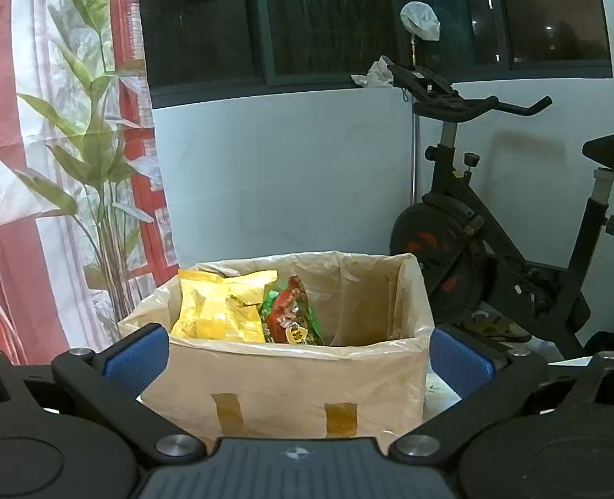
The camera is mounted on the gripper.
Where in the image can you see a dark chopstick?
can't see any dark chopstick
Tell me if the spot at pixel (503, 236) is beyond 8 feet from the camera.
no
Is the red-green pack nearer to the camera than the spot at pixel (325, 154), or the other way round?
red-green pack
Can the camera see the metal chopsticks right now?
no
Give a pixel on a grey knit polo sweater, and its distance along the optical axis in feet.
not in frame
